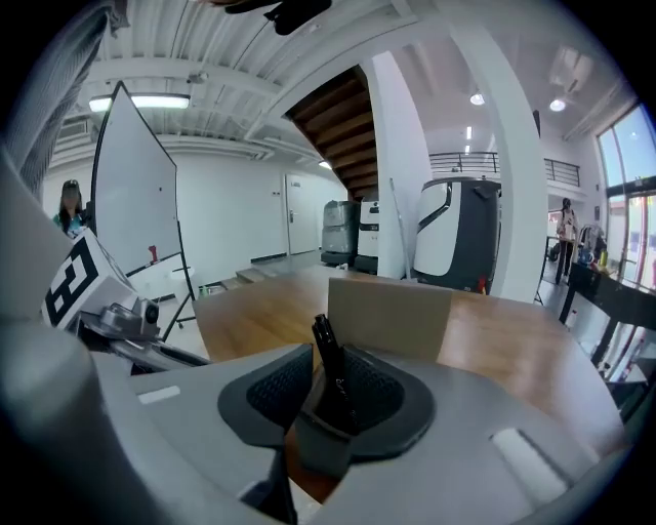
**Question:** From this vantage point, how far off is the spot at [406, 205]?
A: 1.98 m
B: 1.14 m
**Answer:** B

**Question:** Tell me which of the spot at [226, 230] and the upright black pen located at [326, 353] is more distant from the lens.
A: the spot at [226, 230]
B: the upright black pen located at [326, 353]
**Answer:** A

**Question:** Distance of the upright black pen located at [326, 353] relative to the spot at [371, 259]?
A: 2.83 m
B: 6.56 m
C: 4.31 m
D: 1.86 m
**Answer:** D

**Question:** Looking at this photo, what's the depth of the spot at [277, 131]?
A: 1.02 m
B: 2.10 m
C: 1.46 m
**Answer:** B

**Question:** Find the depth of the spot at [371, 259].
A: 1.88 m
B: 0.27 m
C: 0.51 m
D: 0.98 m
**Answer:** A

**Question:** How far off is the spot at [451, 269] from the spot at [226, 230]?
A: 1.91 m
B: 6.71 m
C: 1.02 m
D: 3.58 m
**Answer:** D

